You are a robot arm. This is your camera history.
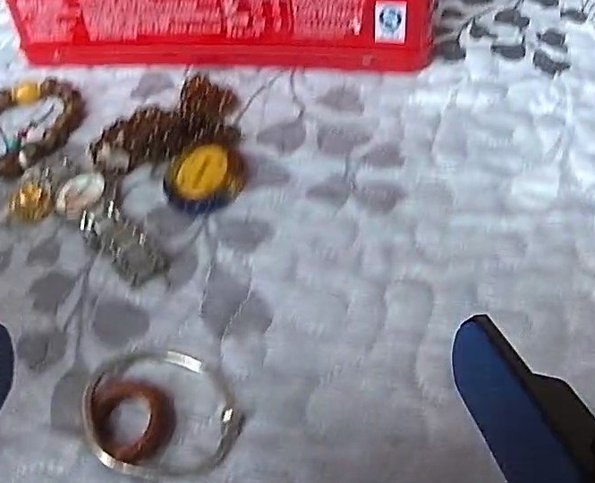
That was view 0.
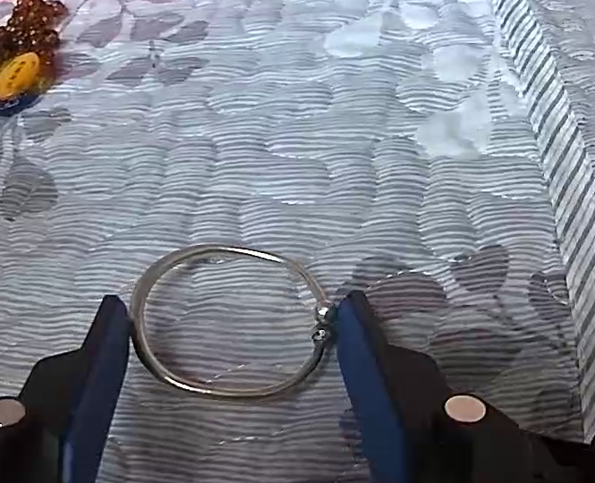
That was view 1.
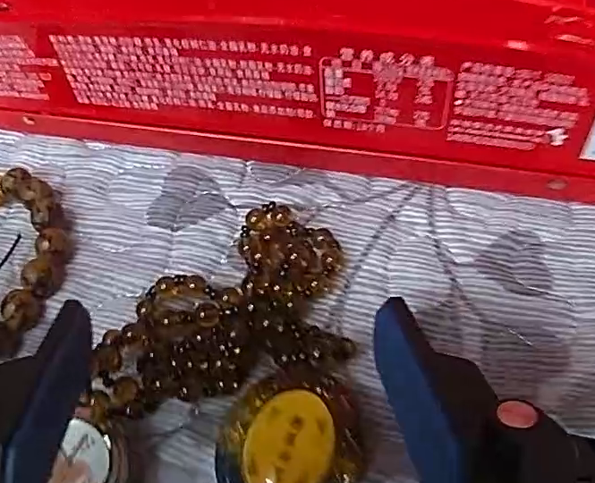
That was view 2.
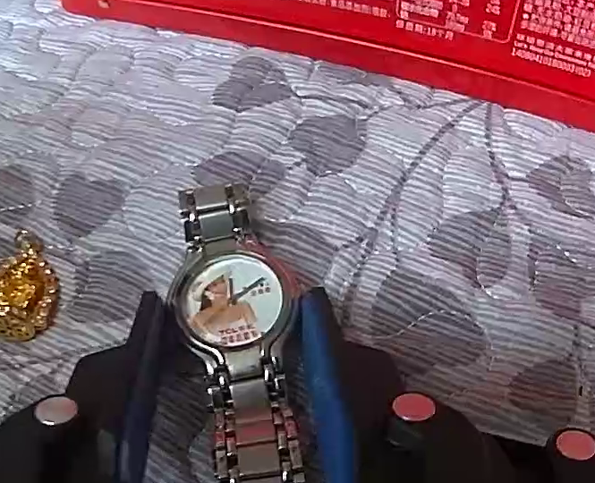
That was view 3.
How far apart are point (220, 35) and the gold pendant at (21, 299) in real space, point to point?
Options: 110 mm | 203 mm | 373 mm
110 mm
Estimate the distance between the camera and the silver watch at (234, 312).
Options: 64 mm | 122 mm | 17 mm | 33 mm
122 mm
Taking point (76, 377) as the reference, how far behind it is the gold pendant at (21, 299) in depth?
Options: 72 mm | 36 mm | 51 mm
36 mm
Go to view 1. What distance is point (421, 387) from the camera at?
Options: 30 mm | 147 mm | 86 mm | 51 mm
86 mm
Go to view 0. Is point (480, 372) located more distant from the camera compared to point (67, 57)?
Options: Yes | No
No
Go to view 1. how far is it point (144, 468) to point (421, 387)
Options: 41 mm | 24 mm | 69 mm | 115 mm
69 mm
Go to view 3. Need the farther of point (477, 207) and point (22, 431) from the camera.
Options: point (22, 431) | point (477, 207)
point (477, 207)
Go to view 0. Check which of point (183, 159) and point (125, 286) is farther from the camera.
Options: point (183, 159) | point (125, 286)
point (183, 159)
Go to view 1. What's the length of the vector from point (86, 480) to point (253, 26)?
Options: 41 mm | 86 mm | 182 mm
182 mm
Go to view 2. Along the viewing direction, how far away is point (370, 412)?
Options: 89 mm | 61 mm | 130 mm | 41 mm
130 mm
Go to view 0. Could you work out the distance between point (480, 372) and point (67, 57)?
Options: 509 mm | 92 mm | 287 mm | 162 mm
287 mm
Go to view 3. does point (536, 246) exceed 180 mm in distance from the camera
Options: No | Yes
No
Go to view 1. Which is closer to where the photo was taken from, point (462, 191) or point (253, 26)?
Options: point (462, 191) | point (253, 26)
point (462, 191)
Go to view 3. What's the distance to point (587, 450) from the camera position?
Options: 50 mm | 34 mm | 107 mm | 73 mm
73 mm
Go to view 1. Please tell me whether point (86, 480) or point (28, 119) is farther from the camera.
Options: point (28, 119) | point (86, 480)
point (28, 119)
